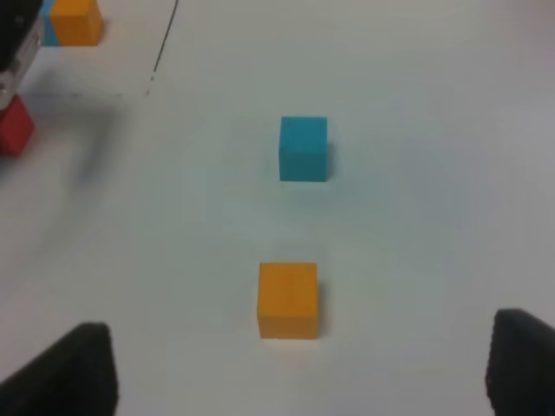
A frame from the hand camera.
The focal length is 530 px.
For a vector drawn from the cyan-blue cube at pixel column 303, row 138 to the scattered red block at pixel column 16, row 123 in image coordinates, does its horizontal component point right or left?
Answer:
Left.
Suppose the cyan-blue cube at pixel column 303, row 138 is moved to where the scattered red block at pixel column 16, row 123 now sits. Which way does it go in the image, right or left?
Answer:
Left.
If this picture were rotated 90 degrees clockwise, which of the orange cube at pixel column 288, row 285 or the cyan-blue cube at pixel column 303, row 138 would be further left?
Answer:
The orange cube.
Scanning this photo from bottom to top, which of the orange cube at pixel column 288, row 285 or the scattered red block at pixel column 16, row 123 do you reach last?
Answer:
The scattered red block.
